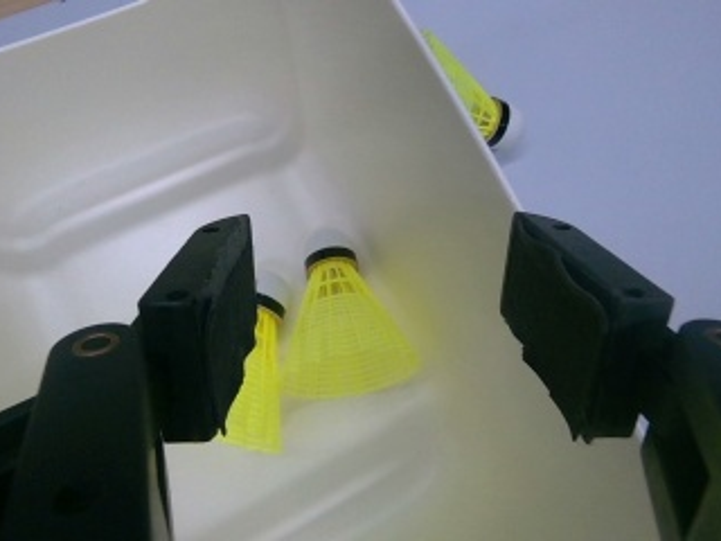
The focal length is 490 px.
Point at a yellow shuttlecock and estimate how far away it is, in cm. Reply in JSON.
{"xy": [352, 357], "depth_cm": 24.1}
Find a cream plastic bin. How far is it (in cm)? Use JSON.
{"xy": [192, 111], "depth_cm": 26.9}
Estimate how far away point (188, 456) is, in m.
0.23
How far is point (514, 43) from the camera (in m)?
0.31
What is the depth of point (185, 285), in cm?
8.0
